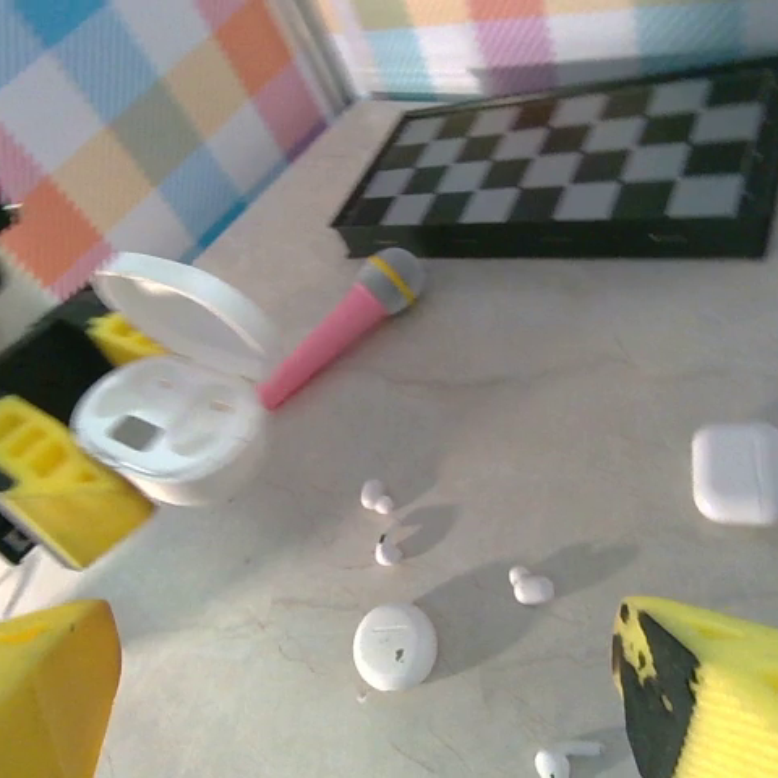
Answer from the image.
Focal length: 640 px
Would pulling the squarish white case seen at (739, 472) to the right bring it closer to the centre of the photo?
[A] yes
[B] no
[B] no

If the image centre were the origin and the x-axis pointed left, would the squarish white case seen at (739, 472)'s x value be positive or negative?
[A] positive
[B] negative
[B] negative

